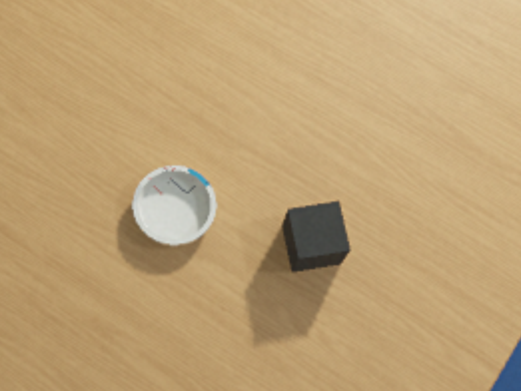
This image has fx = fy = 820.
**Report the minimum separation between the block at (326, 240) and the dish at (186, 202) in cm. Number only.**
6.6

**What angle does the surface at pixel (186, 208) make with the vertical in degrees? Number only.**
90

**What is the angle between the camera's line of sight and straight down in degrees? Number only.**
21

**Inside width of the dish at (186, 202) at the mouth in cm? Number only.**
7.0

